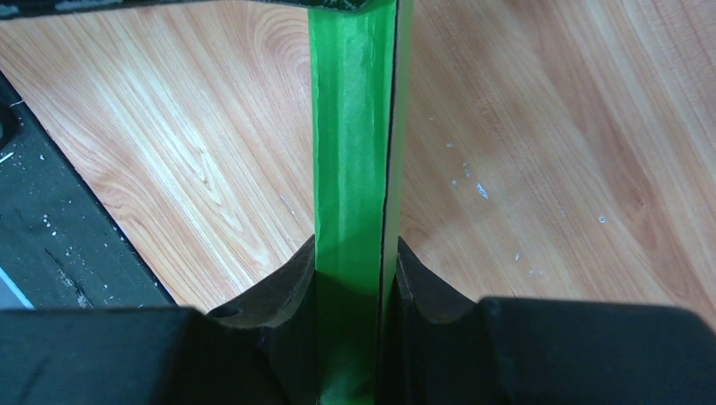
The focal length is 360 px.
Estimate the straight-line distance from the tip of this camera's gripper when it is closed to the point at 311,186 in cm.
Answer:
5.5

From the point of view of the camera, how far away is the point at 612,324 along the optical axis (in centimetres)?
3.3

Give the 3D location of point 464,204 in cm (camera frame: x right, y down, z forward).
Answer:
(5.4, 0.2, 17.7)

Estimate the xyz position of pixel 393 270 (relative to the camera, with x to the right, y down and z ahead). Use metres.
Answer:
(0.011, 0.020, 0.102)

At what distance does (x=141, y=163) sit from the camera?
0.219 m

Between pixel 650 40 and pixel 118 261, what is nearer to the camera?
pixel 650 40

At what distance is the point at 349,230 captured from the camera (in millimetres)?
96

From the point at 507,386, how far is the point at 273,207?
18.3 centimetres

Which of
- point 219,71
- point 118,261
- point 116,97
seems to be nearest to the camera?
point 219,71

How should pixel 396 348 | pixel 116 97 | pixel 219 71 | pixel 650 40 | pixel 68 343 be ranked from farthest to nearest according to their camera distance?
pixel 116 97 → pixel 219 71 → pixel 650 40 → pixel 396 348 → pixel 68 343

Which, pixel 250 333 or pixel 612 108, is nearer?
pixel 250 333

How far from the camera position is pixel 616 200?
0.159 meters

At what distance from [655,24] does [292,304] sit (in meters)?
0.166

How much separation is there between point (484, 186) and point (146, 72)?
0.190 meters

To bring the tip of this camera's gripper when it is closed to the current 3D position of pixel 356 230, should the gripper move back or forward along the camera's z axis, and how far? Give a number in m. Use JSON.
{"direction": "back", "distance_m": 0.054}

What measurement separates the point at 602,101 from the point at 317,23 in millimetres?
128

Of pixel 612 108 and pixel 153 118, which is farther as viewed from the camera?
pixel 153 118

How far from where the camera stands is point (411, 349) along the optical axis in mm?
65

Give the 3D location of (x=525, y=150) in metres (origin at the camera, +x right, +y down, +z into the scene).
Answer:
(0.077, -0.022, 0.162)

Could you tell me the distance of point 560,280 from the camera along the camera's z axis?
17.6 cm

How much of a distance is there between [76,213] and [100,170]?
1.61 inches

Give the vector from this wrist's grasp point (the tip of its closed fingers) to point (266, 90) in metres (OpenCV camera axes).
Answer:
(-0.039, -0.074, 0.035)

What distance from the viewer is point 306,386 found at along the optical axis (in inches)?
3.49

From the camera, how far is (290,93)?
0.182 m

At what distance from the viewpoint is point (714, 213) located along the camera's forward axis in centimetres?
15.1

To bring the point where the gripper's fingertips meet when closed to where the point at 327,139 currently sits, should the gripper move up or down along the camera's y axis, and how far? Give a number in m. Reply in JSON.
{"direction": "up", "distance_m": 0.033}

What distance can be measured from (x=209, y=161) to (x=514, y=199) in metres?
0.164
